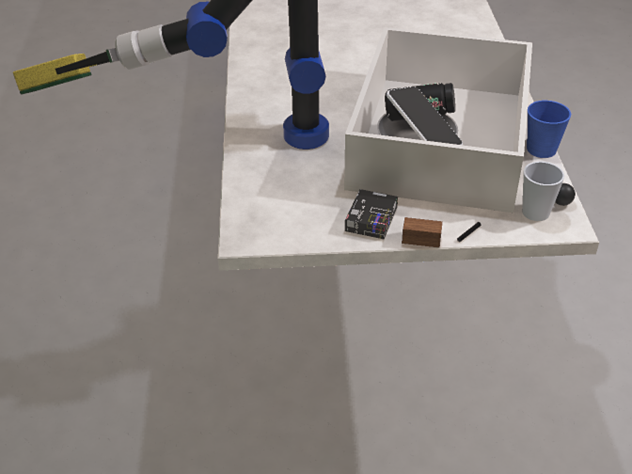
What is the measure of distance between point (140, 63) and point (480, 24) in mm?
908

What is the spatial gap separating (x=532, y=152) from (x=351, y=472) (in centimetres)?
75.6

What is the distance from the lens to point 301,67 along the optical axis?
150.4 cm

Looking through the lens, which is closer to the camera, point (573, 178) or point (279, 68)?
point (279, 68)

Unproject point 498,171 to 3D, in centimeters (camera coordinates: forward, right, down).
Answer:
(141.9, 30.7, -11.0)

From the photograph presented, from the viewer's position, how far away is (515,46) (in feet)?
5.53

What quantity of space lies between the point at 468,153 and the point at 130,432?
97.8 centimetres

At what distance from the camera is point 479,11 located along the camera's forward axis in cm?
205.3

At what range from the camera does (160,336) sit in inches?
81.67

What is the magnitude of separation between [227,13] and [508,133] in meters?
0.60

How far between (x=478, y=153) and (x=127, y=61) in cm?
60.8

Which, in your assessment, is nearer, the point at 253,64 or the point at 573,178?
the point at 253,64

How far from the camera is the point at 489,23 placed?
2.00 meters

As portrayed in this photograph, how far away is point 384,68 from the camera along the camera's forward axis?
1752mm

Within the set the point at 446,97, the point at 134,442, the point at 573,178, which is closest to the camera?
the point at 446,97

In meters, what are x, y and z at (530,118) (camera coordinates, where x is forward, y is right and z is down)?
(1.547, 0.394, -0.218)

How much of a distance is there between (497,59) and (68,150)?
4.904ft

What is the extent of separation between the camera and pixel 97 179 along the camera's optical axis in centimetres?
255.8

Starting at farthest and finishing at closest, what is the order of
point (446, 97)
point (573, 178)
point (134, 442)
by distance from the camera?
point (573, 178) > point (134, 442) > point (446, 97)

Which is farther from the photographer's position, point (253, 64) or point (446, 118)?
point (253, 64)

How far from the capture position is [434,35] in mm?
1711

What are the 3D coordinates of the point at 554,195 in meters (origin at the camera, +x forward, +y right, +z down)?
(1.410, 0.399, -0.070)

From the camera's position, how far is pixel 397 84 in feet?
5.88
